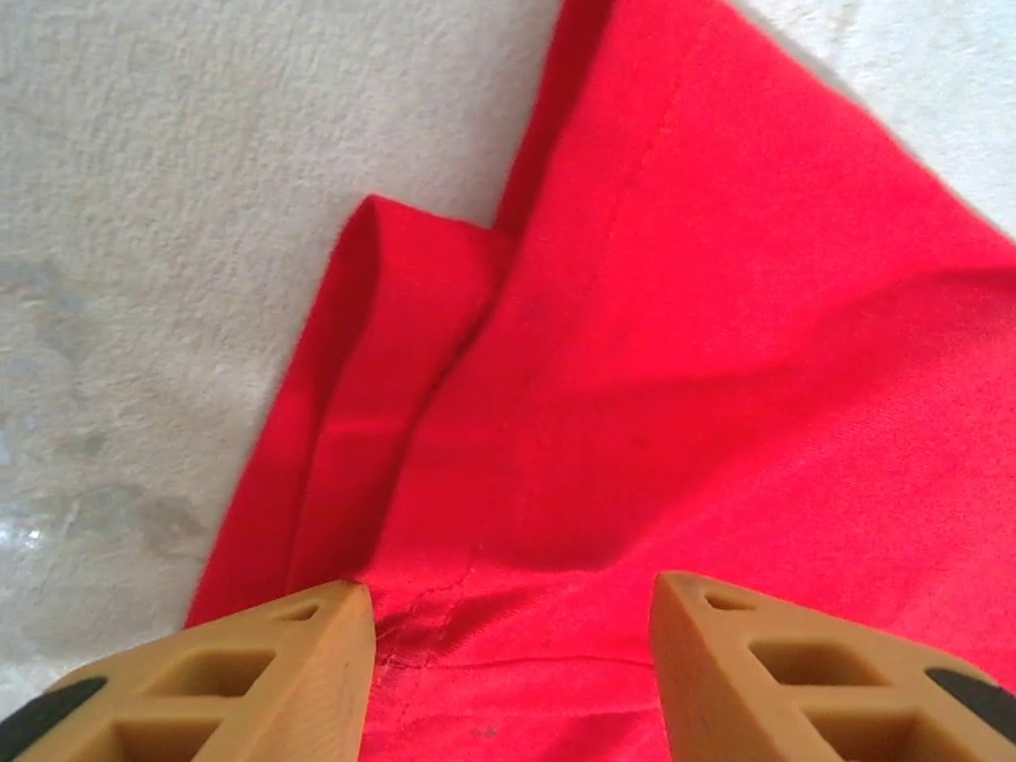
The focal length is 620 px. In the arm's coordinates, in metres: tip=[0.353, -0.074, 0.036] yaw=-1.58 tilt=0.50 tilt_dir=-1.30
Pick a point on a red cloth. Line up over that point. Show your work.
Red cloth: at (718, 353)
Where the gripper would land: (475, 563)
Error right in the image ≈ 0.052 m
Error up in the image ≈ 0.028 m
Image right, in the arm's axes = (cos(yaw), sin(yaw)) = (cos(-1.58), sin(-1.58)) = (-0.009, -1.000)
Image up, in the arm's axes = (-sin(yaw), cos(yaw)) = (1.000, -0.009)
Move = error right · image right + error up · image up = 0.052 · (-0.009, -1.000) + 0.028 · (1.000, -0.009) = (0.028, -0.052) m
Target = tip + move = (0.353, -0.074) + (0.028, -0.052) = (0.381, -0.126) m
Length of the move = √(0.028² + (-0.052)²) = 0.059 m
Lined up already (within 0.02 m)? 0.059 ≥ 0.02, so no
